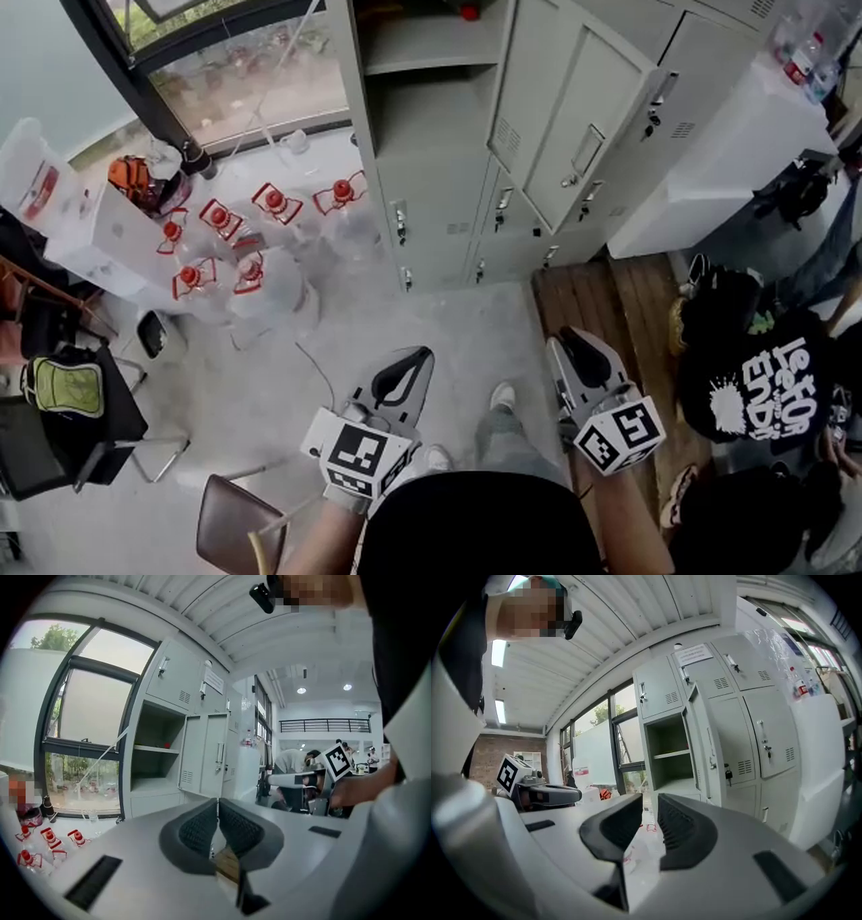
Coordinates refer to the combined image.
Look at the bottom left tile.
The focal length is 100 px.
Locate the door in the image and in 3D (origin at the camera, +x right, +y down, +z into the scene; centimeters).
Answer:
(208,752), at (-3.8, 2.6, 49.5)

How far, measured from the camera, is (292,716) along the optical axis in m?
5.291

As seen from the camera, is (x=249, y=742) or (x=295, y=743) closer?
(x=249, y=742)

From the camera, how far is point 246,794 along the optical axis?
3.387 feet

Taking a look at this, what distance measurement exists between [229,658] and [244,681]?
83.3cm

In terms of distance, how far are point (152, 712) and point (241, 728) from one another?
2.766ft

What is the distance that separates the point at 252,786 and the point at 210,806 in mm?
1277

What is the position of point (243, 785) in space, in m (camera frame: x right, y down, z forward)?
(0.286, 0.397, 1.017)

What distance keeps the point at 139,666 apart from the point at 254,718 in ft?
5.331

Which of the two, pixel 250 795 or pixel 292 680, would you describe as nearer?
pixel 250 795

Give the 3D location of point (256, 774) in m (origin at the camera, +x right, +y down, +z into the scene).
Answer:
(0.535, 0.350, 1.287)

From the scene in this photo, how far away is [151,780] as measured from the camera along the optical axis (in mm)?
578

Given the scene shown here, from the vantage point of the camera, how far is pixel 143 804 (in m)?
0.383

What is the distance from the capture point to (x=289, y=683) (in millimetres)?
4061

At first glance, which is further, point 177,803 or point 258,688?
point 258,688

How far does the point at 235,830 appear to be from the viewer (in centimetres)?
7.6

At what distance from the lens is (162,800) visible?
17.92 inches

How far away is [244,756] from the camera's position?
1.026 m
